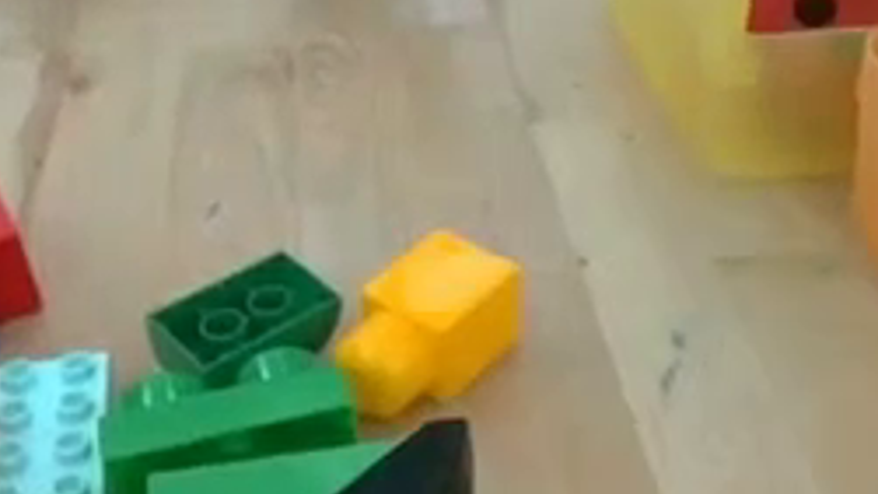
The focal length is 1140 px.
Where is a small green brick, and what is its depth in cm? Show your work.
Location: (264, 310)
Opposite edges: (155, 356), (332, 288)
Size in the image = √((332 − 155)² + (356 − 288)²) = 190 px
Physical size ≈ 5.4 cm
Distance from the camera = focal length × physical size / size in the image = 1140 × 5.4 / 190 = 32.4 cm
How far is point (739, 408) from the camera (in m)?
0.35
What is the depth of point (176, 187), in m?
0.42
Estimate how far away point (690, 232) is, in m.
0.41
